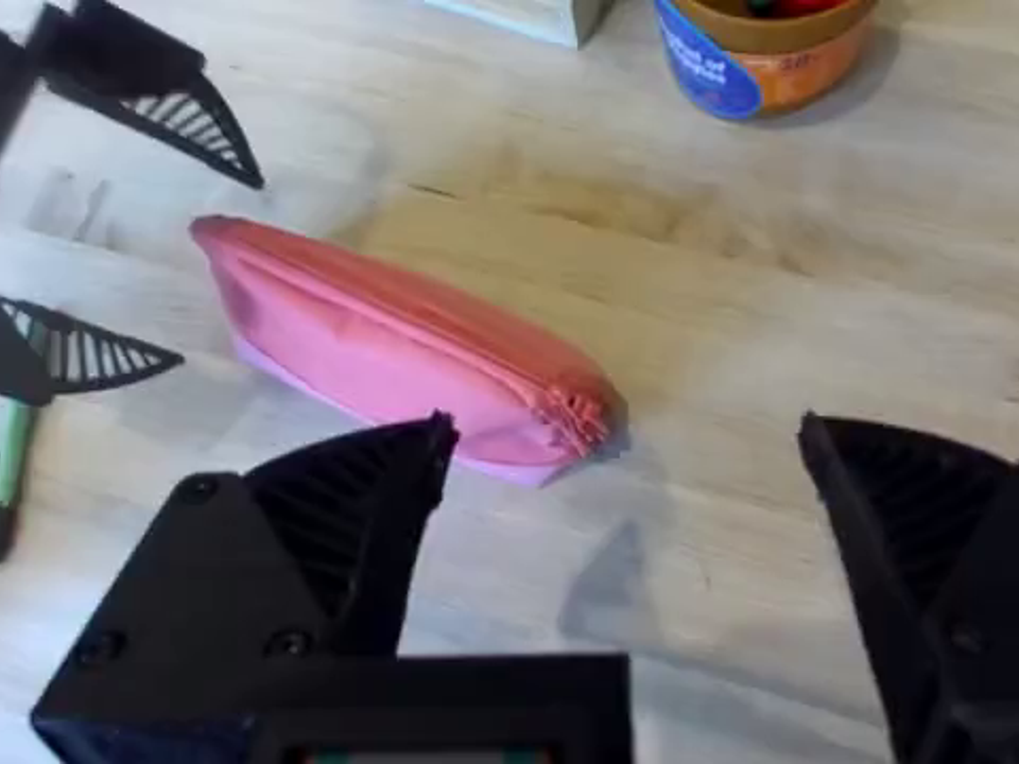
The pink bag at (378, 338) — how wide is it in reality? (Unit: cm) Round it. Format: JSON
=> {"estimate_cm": 8}
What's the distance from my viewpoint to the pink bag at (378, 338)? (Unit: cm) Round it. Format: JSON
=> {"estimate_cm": 36}
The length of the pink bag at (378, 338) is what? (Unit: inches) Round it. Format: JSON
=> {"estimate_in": 8}
